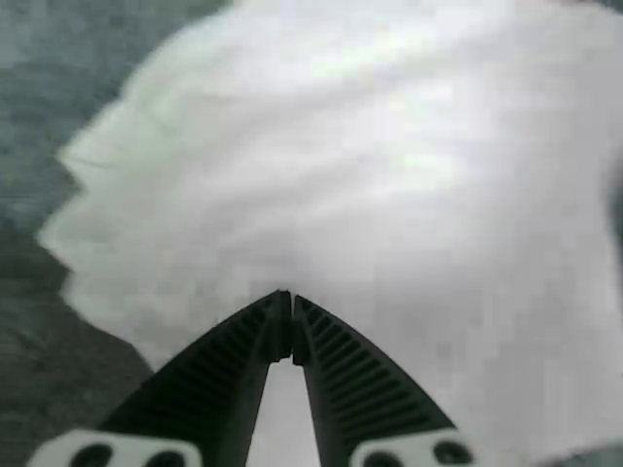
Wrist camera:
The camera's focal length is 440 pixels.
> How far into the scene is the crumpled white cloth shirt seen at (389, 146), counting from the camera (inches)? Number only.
4.9
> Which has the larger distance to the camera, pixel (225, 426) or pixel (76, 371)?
pixel (76, 371)
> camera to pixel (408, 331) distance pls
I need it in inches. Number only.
6.2
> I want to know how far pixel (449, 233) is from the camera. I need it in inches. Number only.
5.4
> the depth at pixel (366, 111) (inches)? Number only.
4.8
